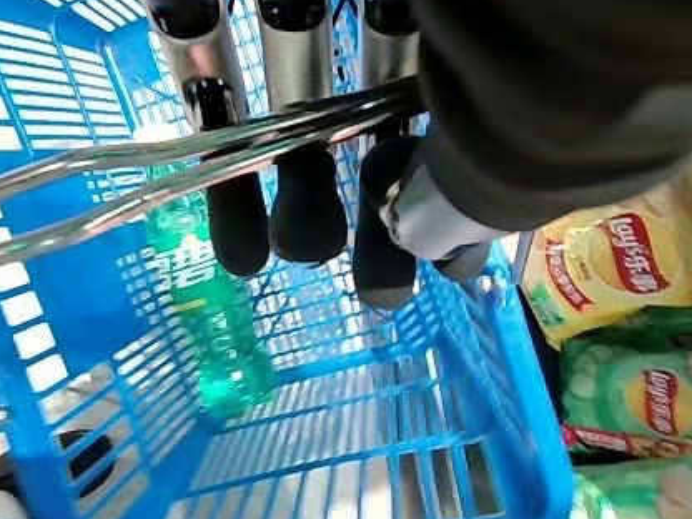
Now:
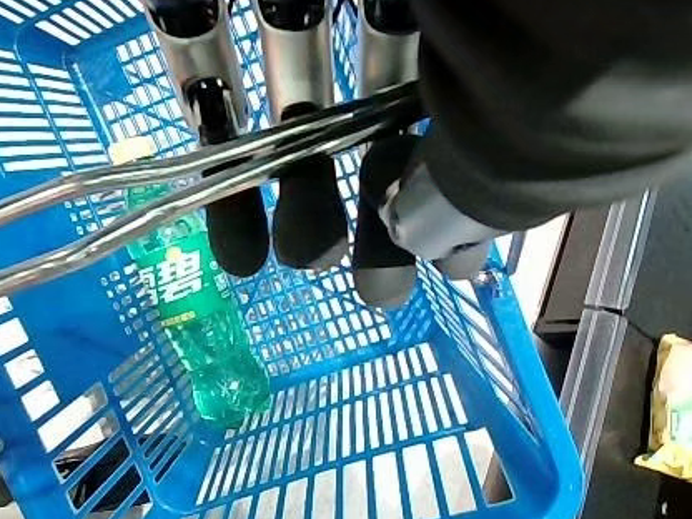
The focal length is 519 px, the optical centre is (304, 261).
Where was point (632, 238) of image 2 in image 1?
hidden
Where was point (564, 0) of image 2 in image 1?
on the gripper
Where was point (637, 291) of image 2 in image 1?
hidden
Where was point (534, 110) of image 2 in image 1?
on the gripper
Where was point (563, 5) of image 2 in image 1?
on the gripper
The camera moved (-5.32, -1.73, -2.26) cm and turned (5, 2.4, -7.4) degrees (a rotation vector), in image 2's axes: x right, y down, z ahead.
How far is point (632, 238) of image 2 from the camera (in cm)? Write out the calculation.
Same point in image 1: hidden, so can't triangulate
Depth: about 65.4 cm
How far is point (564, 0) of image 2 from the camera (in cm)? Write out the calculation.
Same point in image 1: it moves with the camera, so can't triangulate
Depth: about 5.2 cm
